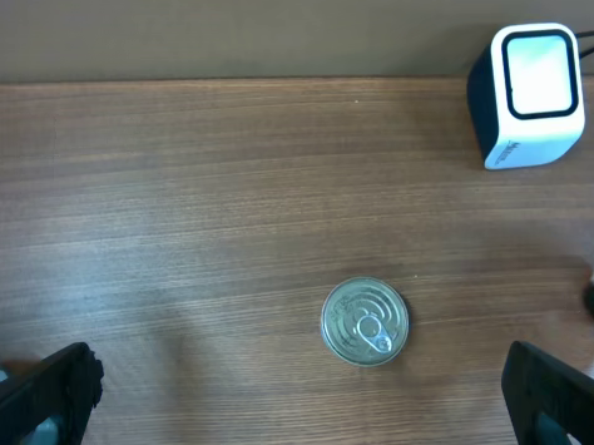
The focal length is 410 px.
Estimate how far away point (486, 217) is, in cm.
41.8
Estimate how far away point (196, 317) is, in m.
0.376
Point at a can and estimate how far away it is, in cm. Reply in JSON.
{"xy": [366, 315], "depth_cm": 35.1}
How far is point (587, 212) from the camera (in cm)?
42.4
